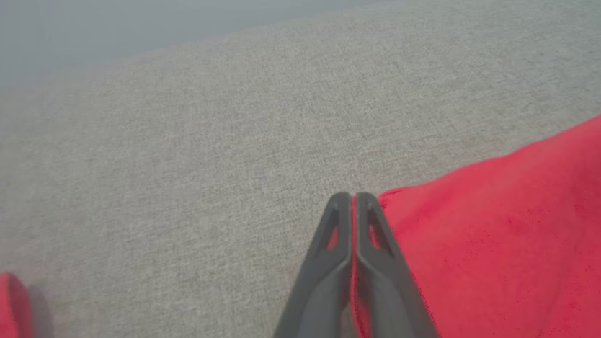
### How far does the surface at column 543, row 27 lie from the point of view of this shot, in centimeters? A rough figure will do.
Around 21 centimeters.

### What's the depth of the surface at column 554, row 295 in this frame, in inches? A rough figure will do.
Maybe 4 inches.

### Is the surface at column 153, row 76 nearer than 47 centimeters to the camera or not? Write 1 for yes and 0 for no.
1

